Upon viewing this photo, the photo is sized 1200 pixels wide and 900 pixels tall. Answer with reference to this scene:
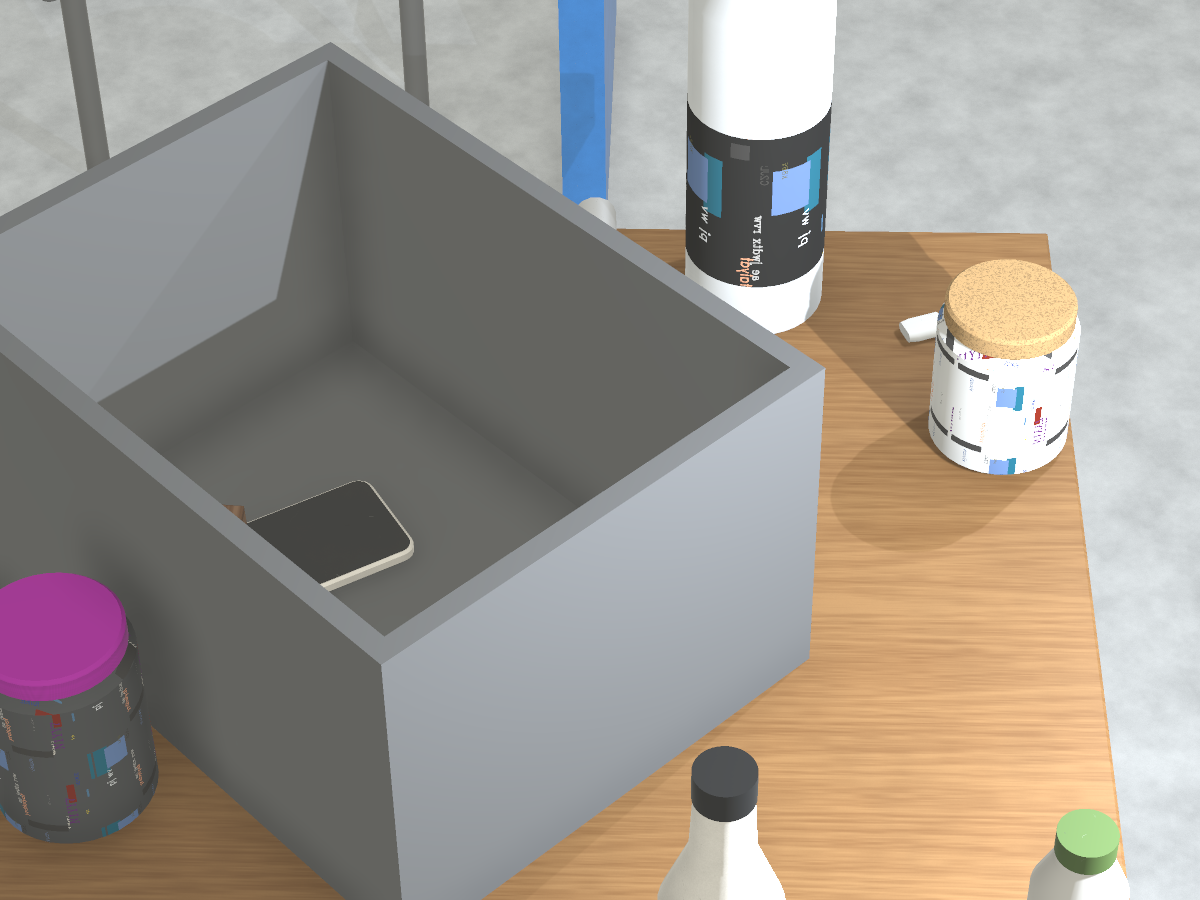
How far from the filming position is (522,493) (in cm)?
179.3

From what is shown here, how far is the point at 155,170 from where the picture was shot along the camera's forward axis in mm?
1693

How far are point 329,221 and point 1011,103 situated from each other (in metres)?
1.879

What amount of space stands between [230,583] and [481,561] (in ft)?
0.954

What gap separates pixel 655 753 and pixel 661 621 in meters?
0.101

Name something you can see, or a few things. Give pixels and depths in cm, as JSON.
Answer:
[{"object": "jar", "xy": [71, 711], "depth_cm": 152.9}]

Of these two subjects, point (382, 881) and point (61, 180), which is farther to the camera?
point (61, 180)

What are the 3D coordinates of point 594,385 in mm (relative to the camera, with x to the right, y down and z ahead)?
(-3, -37, 1701)

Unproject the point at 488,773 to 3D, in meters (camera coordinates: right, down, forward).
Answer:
(-0.056, 0.163, 1.515)

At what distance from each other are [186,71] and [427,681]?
230.4cm

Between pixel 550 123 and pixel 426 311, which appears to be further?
pixel 550 123

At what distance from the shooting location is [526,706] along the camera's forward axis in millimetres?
1508

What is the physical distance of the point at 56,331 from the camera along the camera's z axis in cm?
170.2

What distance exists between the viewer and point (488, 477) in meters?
1.803

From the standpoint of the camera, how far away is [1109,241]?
11.064ft

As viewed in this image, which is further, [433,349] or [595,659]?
[433,349]

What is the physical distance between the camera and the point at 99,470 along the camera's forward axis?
1.539m

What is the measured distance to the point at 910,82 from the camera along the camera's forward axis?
3.595 metres
